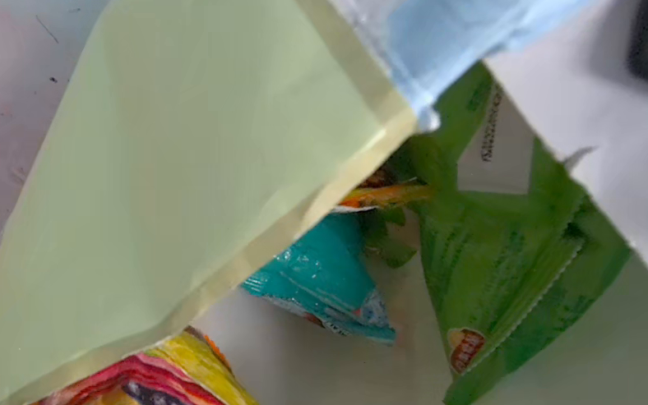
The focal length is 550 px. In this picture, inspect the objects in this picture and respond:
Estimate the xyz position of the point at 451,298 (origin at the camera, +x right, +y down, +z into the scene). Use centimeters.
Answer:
(4.5, 3.7, 24.2)

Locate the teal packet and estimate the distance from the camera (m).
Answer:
(322, 282), 0.237 m

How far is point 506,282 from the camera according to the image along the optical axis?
0.736ft

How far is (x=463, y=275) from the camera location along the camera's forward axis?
0.236 metres

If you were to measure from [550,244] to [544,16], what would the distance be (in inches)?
5.35

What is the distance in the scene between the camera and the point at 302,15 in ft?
0.307

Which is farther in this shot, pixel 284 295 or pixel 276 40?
pixel 284 295

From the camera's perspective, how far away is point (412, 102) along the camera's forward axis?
0.277ft

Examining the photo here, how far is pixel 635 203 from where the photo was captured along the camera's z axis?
12.1 centimetres

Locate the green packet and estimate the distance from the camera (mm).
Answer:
(502, 255), 224 mm

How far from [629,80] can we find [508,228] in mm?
112

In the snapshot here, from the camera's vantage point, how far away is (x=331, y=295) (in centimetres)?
23.8

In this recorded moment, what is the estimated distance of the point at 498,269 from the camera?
225mm

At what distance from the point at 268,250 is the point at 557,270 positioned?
0.144 meters

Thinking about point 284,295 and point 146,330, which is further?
point 284,295

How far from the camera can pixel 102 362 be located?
97mm

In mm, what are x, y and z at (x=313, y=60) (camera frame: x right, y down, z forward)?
(-3, -20, 91)

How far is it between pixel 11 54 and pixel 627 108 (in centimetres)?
24.8
